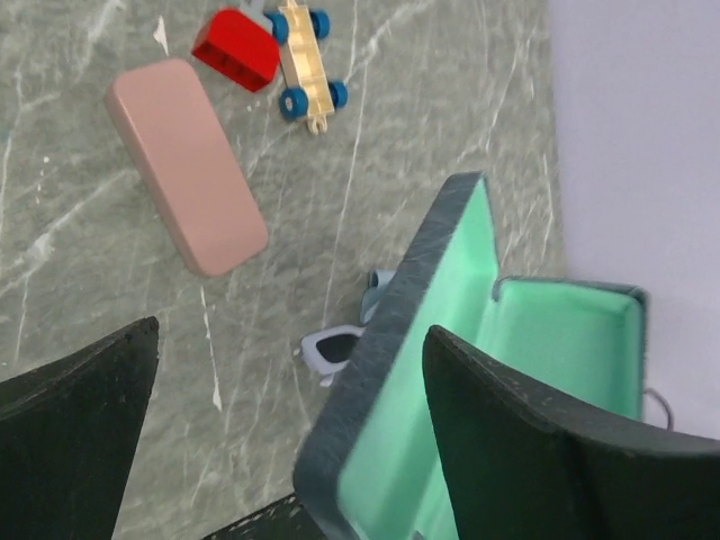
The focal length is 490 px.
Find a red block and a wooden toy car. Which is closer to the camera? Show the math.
Red block: pixel (235, 45), depth ≈ 38.7 cm
Wooden toy car: pixel (315, 96), depth ≈ 44.5 cm
Compare the depths: 38.7 < 44.5
Closer to the camera: red block
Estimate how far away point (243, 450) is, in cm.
43.3
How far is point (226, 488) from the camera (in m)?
0.424
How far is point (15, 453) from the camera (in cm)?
7.7
